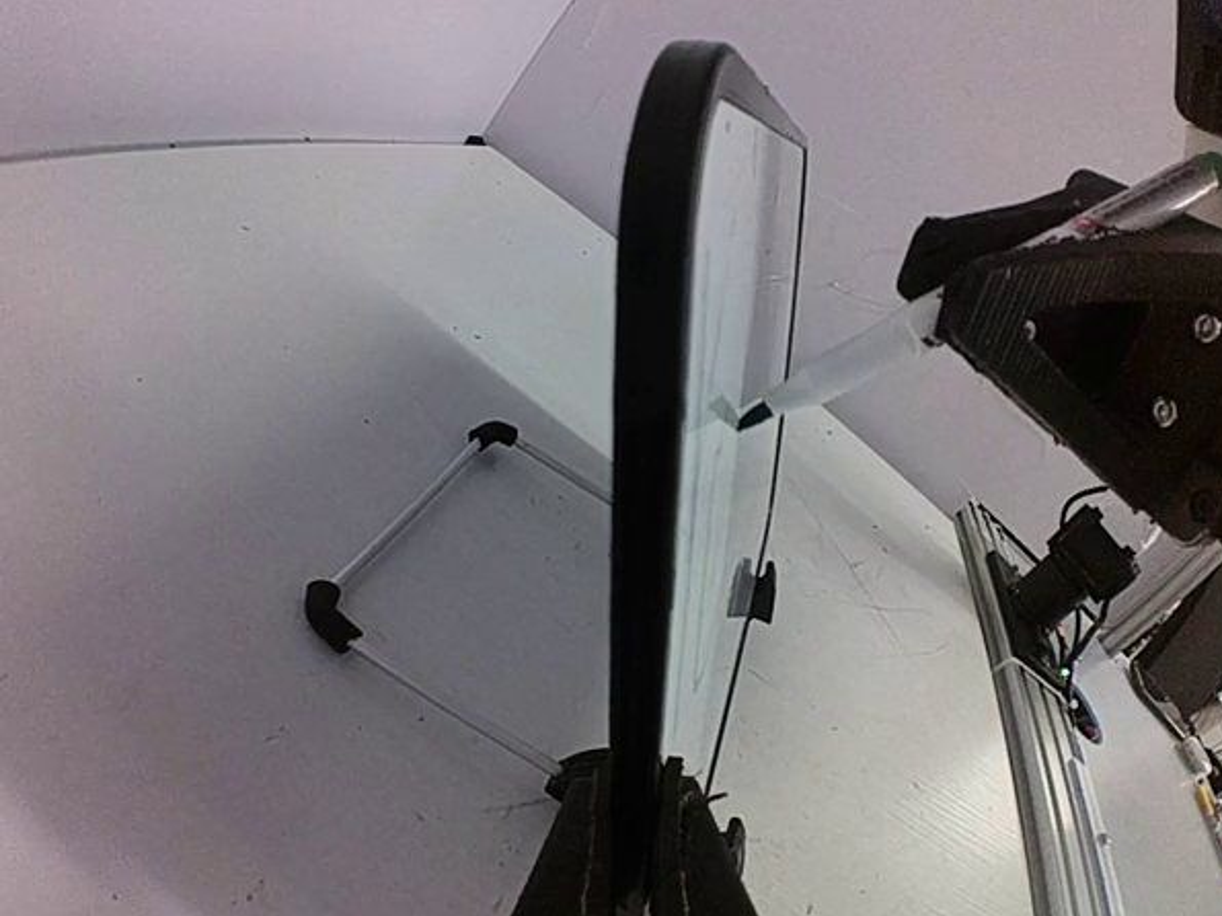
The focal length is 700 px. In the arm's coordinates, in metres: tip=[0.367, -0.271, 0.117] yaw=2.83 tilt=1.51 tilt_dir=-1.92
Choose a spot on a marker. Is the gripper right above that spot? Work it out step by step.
Marker: at (865, 352)
Where the gripper would land: below the picture
Gap right in the picture ≈ 0.009 m
Gap up in the picture ≈ 0.060 m
Picture right, in the arm's axes = (cos(yaw), sin(yaw)) = (cos(2.83), sin(2.83)) = (-0.952, 0.307)
Picture up, in the arm's axes = (-sin(yaw), cos(yaw)) = (-0.307, -0.952)
Move = gap right * picture right + gap up * picture up = 0.009 * (-0.952, 0.307) + 0.060 * (-0.307, -0.952) = (-0.027, -0.054) m
New position = tip + move = (0.367, -0.271) + (-0.027, -0.054) = (0.340, -0.325) m
Distance to move = sqrt((-0.027)^2 + (-0.054)^2) = 0.060 m
Lined up (within 0.02 m)? 0.060 >= 0.02, so no
